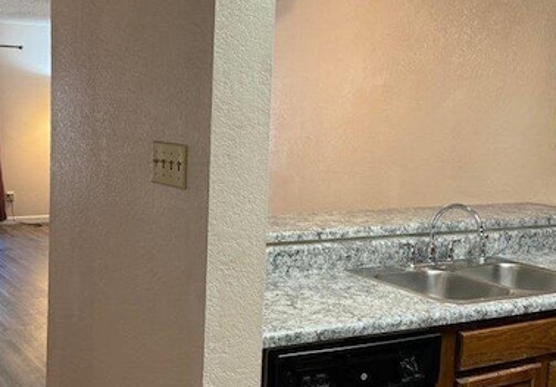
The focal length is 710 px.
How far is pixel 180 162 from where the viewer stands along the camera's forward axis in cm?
165

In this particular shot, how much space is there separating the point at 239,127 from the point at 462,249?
157 cm

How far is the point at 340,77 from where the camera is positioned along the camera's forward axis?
473cm

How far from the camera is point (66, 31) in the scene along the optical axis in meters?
2.32

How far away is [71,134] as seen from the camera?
2303mm

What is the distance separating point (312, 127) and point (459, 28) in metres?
1.38

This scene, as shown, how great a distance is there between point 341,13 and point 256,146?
10.8ft

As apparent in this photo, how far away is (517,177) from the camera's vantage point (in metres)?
3.69

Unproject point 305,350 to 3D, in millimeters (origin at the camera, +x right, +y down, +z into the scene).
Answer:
(67, 399, 1851)

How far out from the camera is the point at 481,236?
114 inches

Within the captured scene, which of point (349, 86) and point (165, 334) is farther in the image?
point (349, 86)

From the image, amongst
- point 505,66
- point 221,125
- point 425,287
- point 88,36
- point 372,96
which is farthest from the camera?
point 372,96

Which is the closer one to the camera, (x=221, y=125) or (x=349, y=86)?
(x=221, y=125)

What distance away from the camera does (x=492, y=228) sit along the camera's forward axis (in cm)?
299

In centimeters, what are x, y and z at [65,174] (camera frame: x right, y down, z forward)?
(-72, -6, 238)

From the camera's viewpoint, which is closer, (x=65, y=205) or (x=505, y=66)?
(x=65, y=205)

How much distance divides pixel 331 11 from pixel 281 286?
289 cm

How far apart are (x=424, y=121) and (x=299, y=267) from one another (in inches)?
77.7

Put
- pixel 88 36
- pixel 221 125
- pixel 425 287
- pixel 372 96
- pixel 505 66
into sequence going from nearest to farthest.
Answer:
pixel 221 125 < pixel 88 36 < pixel 425 287 < pixel 505 66 < pixel 372 96

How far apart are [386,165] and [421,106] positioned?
461mm

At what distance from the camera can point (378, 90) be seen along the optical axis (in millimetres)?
4449

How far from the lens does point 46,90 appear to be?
8416 millimetres

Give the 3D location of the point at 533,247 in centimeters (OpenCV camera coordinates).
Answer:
(108, 23, 315)
